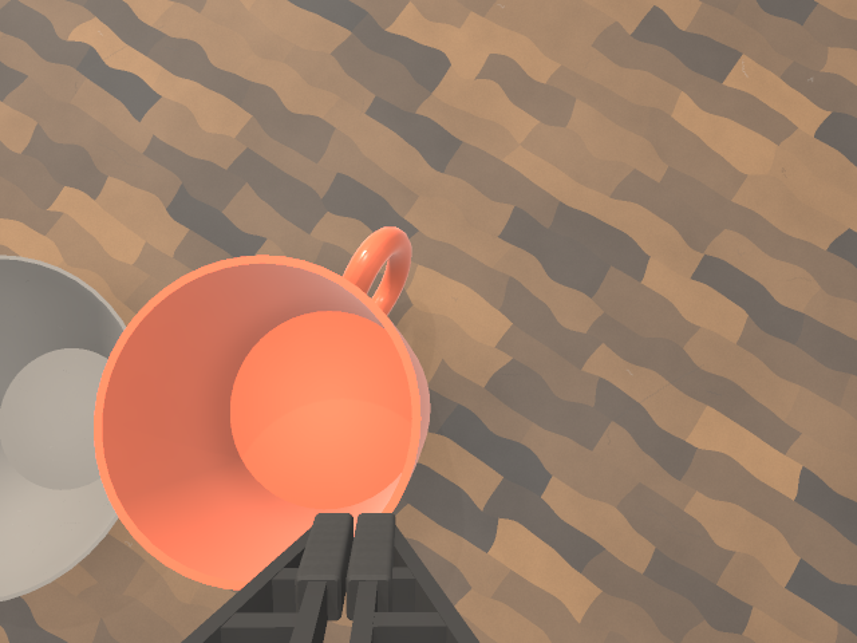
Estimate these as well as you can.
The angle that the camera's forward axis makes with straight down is 7 deg.
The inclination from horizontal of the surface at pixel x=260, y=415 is 0 deg.
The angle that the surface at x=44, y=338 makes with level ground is 53 deg.
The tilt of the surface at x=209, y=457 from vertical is 1 deg.
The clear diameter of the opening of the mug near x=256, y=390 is 9.3 cm.
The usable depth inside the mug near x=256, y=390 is 9.7 cm.
